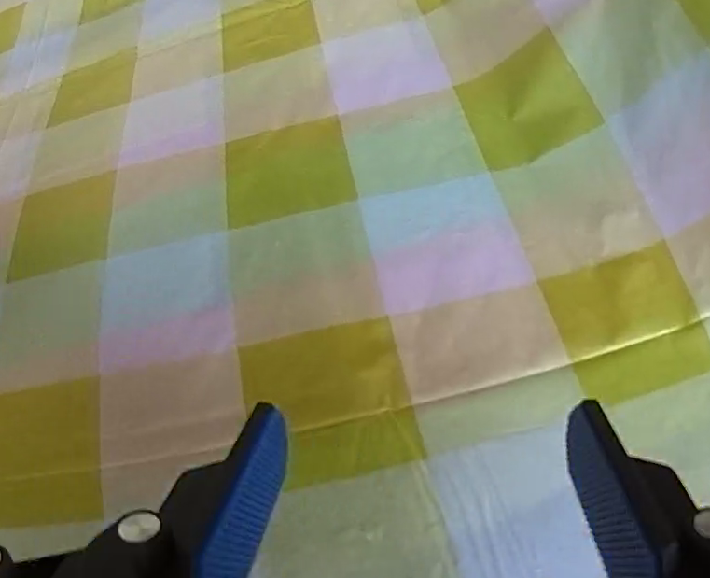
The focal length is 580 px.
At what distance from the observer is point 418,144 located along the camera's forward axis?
24.8 cm

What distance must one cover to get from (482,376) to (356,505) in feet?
0.20

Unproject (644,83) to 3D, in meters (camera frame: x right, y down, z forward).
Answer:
(0.115, -0.083, 0.199)

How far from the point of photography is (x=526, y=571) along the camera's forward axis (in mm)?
152

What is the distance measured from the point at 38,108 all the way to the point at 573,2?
12.09 inches

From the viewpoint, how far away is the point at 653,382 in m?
0.18

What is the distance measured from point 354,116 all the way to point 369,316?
106 mm

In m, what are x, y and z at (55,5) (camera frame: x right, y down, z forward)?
(-0.237, -0.211, 0.359)

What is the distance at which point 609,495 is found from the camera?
0.282 feet

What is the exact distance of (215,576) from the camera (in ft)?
0.25

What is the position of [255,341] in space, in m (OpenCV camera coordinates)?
(-0.036, 0.019, 0.205)

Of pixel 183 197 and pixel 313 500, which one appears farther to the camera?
pixel 183 197

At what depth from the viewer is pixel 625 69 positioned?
205 mm

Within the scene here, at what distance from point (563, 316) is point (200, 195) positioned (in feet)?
0.53

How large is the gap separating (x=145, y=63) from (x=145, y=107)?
0.04 meters

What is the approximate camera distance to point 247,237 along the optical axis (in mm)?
231

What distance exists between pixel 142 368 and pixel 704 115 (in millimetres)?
232

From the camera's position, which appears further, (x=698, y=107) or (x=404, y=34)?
(x=404, y=34)

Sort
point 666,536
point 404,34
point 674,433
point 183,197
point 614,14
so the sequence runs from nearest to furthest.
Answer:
point 666,536, point 674,433, point 614,14, point 183,197, point 404,34

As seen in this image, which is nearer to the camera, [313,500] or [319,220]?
[313,500]

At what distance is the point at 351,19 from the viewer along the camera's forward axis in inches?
11.54

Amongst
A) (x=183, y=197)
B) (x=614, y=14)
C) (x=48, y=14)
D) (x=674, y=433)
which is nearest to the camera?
(x=674, y=433)

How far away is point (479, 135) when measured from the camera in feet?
0.80
